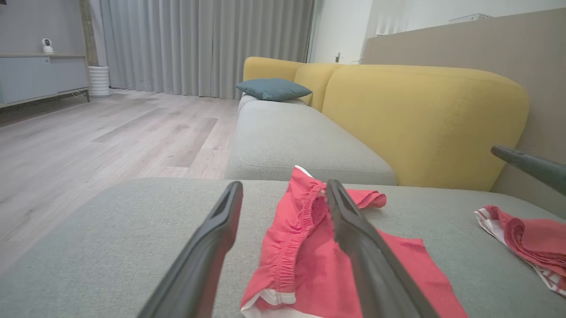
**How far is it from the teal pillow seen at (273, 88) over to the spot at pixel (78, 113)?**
1860mm

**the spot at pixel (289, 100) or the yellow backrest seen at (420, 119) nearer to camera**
The yellow backrest seen at (420, 119)

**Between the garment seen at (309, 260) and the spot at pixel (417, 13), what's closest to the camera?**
The garment seen at (309, 260)

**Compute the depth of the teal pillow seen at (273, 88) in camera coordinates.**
1655mm

